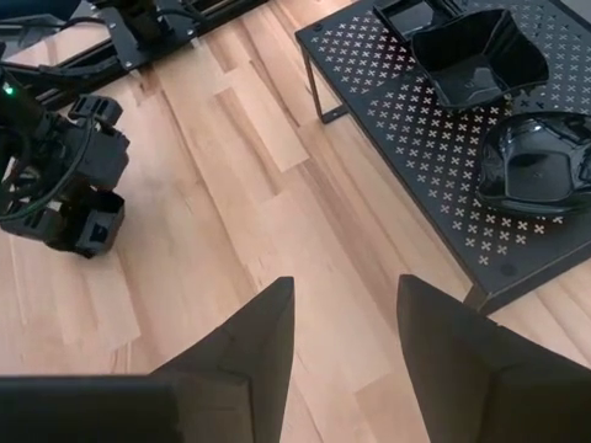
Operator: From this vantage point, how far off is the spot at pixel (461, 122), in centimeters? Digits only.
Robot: 33.4
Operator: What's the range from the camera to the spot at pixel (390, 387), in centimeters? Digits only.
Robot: 38.2
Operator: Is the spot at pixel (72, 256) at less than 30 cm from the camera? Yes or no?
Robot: No.
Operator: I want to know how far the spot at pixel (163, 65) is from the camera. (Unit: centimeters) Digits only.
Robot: 64.3
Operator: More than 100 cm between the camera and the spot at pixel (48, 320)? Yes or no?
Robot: No.
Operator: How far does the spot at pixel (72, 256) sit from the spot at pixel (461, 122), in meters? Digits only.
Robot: 0.489
